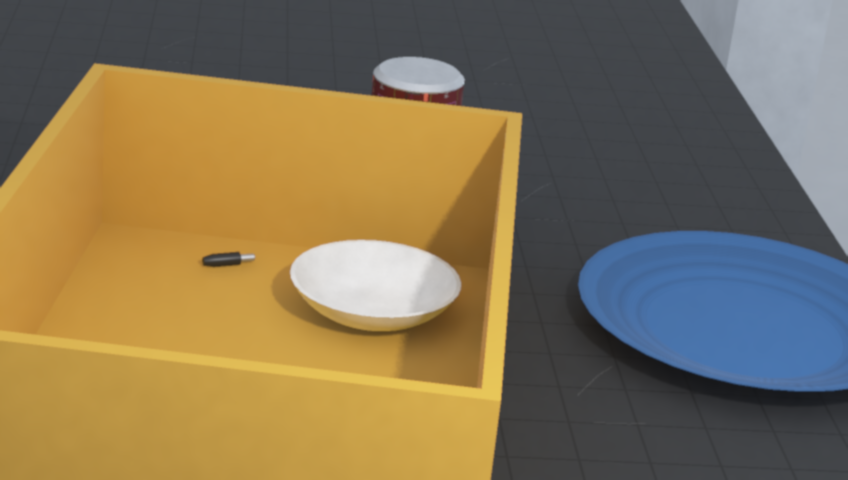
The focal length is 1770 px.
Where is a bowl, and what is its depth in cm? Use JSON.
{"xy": [375, 284], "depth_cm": 121.4}
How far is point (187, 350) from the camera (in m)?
1.115
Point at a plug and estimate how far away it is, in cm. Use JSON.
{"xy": [226, 259], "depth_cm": 122.2}
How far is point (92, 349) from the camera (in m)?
0.869
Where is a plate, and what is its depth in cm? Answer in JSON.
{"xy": [726, 307], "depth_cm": 124.2}
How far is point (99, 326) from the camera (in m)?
1.133
